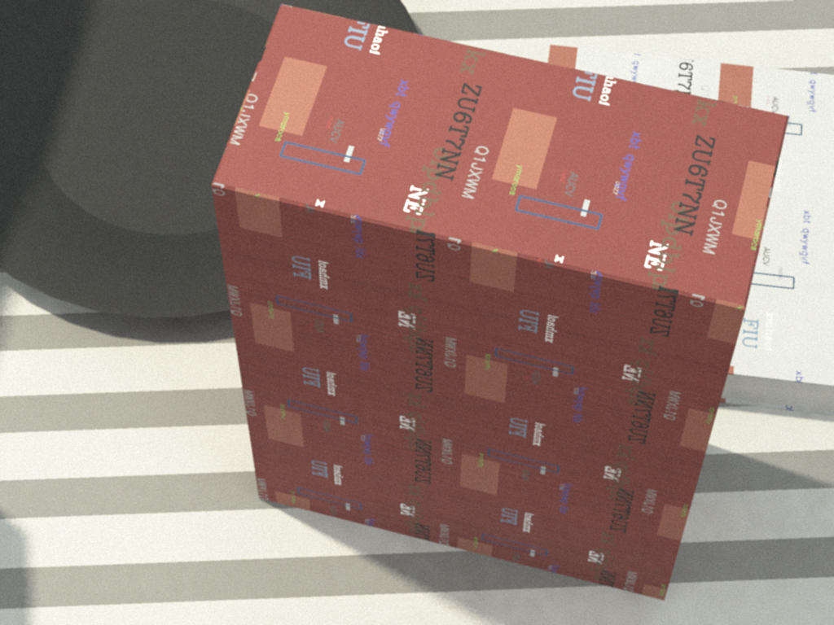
The distance separating pixel (x=448, y=409) and the box at (x=487, y=292) is roughly 78 mm.
The distance separating pixel (x=95, y=12) and pixel (x=181, y=82) is roughly 50 mm.
Ranking the box at (x=487, y=292) and pixel (x=211, y=229) by depth, the farther comes out as pixel (x=211, y=229).
Out of pixel (x=253, y=212) and pixel (x=262, y=474), the one further from the camera is pixel (x=262, y=474).
